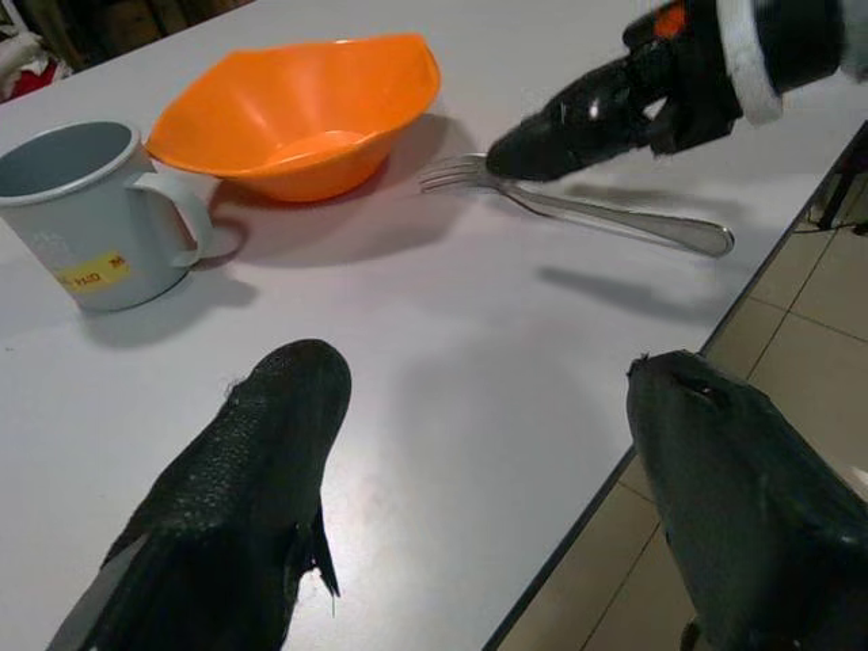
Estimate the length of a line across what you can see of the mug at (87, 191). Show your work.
Actual size ≈ 10.5 cm
Opposite edges: (38, 136), (171, 287)
Size in the image = √((171 − 38)² + (287 − 136)²) = 201 px
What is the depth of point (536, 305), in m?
0.274
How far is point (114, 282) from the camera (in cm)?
28.6
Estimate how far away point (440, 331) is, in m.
0.269
